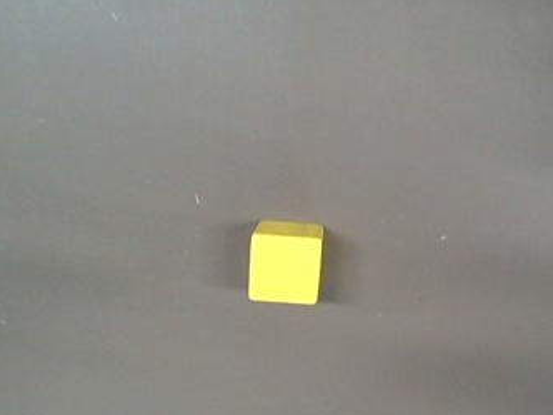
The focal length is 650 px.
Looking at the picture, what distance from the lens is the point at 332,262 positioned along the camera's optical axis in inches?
19.72

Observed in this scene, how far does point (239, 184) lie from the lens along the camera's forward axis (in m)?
0.498

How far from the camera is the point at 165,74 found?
49.0 cm

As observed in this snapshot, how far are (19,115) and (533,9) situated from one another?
1.262 feet

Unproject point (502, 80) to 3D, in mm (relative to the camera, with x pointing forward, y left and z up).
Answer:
(458, -163, 92)

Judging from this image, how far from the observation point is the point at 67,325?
1.772ft

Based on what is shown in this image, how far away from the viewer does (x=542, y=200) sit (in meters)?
0.470

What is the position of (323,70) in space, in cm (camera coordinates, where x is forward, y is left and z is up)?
(47.4, -3.6, 9.8)

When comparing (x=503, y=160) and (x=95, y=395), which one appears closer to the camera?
(x=503, y=160)

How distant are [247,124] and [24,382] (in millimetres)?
290

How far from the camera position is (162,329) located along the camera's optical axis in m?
0.530

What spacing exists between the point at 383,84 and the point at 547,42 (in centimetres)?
11.9

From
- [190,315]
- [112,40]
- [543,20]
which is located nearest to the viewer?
[543,20]

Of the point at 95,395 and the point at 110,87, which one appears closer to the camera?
the point at 110,87

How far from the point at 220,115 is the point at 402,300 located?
198mm

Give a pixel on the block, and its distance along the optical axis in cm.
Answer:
(285, 264), 45.4 cm

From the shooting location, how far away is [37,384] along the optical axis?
554mm

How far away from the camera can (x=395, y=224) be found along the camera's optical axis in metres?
0.488
